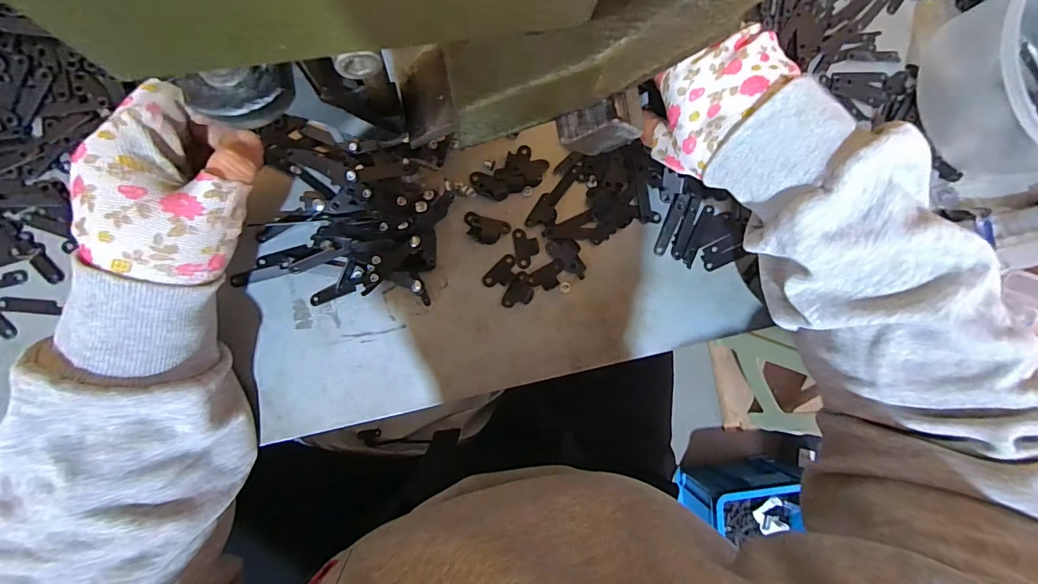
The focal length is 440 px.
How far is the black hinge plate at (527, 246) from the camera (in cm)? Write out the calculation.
Opposite edges: (520, 228), (525, 269)
True span ≈ 3.0 cm
Span in the image = √((525 - 520)² + (269 - 228)²) = 41 px
Distance = focal length × true span / span in the image = 440 × 3.0 / 41 = 32.2 cm
